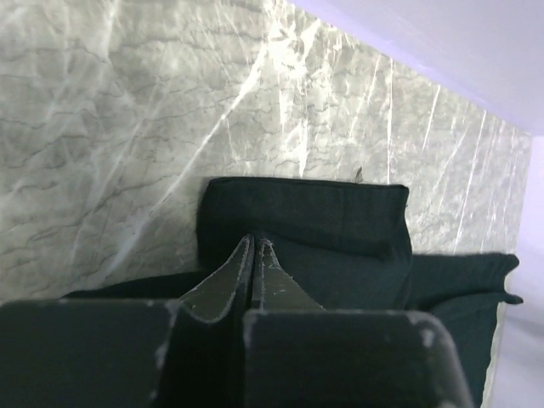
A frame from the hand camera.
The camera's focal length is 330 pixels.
How much is the distance from the short sleeve near [340, 213] to the surface at [191, 259]?
Answer: 0.109 meters.
Tell me the distance from the camera to the surface at [191, 259].
Answer: 0.152 meters.
Hey, which is nearer the camera, the surface at [97, 325] or the short sleeve near [340, 213]?
Answer: The surface at [97, 325].
How distant is the surface at [334, 120] from the surface at [393, 195]?
Answer: 0.093 meters.
